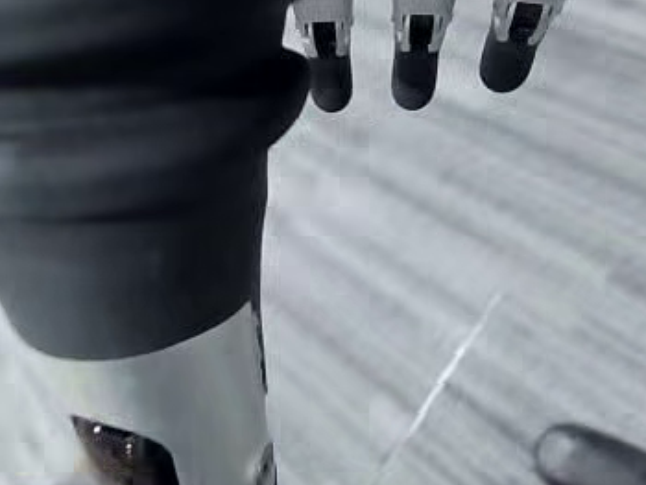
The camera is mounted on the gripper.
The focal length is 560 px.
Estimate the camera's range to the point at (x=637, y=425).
503 millimeters, roughly.
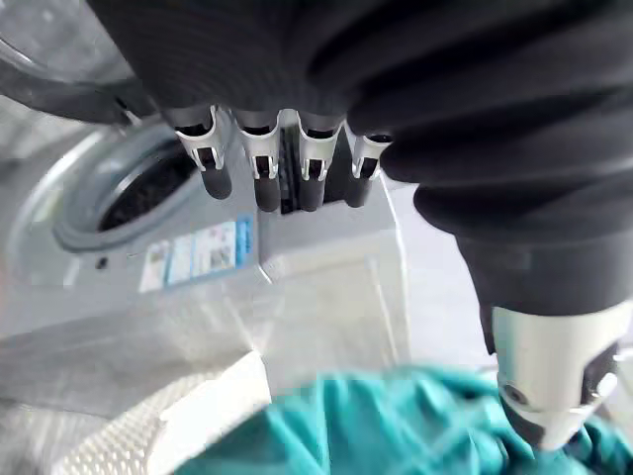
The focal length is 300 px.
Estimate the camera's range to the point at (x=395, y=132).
68 millimeters, roughly.
